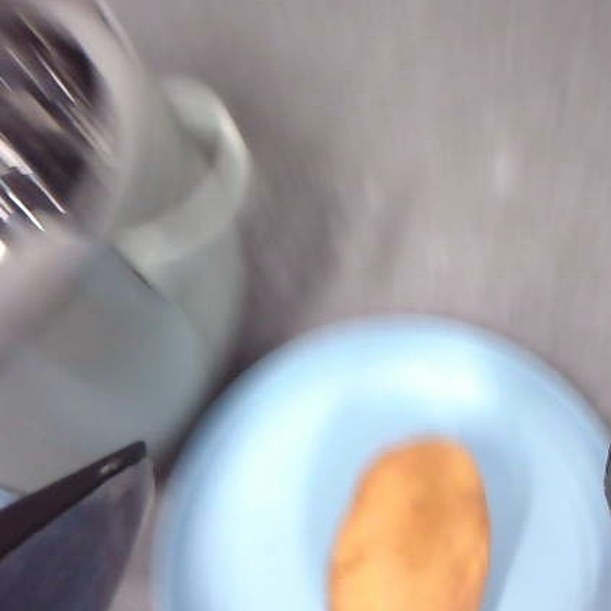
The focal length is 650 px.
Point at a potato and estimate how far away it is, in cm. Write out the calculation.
Pixel: (409, 552)
Edges: (339, 530), (489, 564)
Span in pixels = sqrt((489 - 339)**2 + (564 - 530)**2) = 154 px
Real span ~ 5.7 cm
Distance = focal length * real span / span in pixels = 650 * 5.7 / 154 = 24.1 cm
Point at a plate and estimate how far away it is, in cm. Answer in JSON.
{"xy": [269, 467], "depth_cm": 30.8}
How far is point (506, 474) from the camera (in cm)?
29.5
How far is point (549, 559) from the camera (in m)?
0.278
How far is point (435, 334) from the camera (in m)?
0.316
